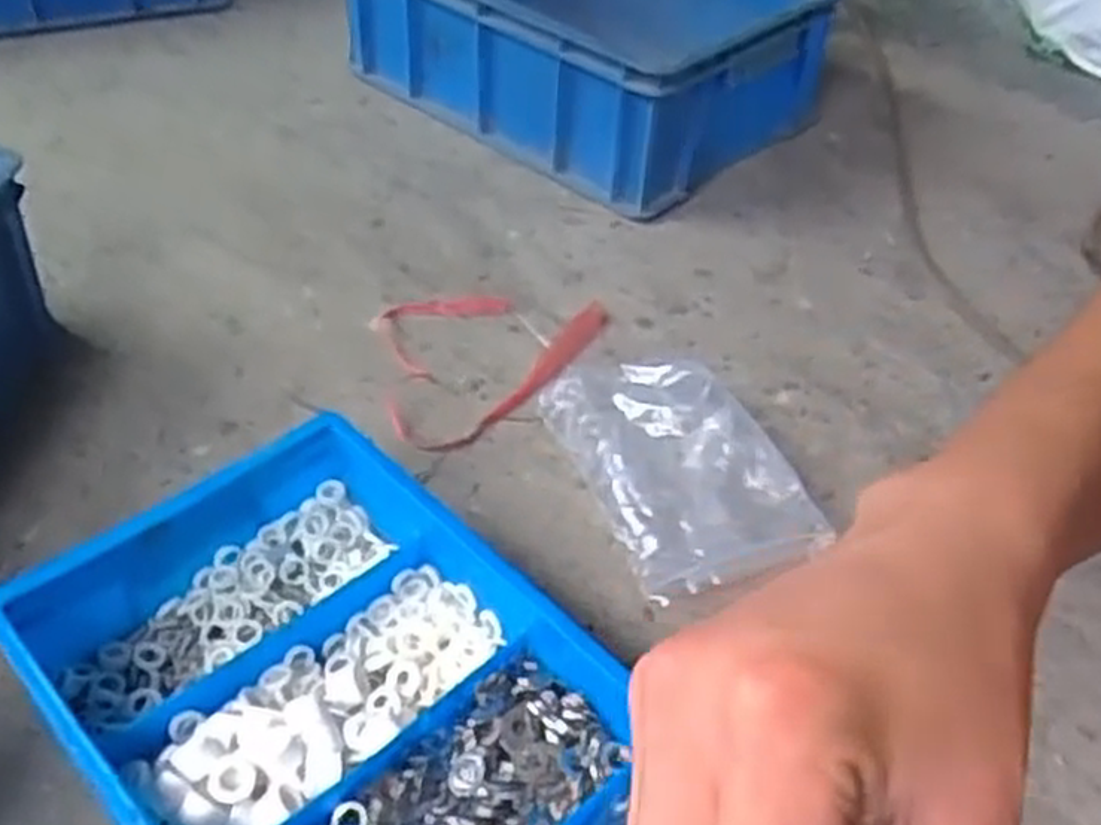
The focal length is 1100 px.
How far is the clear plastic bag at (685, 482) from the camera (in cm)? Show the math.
Edges: (589, 361), (722, 588)
Real size ≈ 16.5 cm
Size in pixels = √((722 − 589)² + (588 − 361)²) = 263 px
Depth = focal length × real size ÷ size in pixels = 1100 × 16.5 ÷ 263 = 69.0 cm
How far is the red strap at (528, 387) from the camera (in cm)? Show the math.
Edges: (389, 349), (609, 314)
Real size ≈ 15.8 cm
Size in pixels = √((609 − 389)² + (349 − 314)²) = 223 px
Depth = focal length × real size ÷ size in pixels = 1100 × 15.8 ÷ 223 = 77.9 cm
